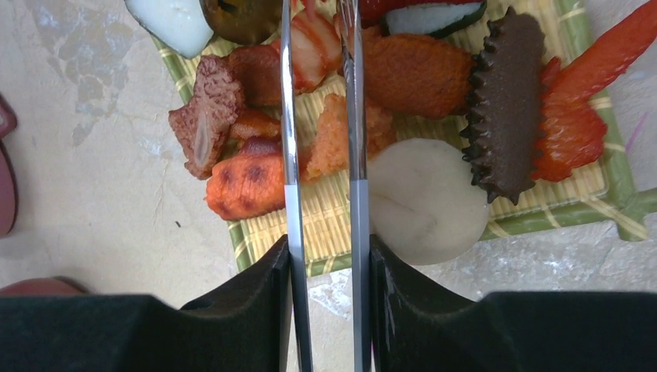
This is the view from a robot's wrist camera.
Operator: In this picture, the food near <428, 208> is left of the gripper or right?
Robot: Hmm, right.
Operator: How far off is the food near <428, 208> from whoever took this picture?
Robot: 14.3 cm.
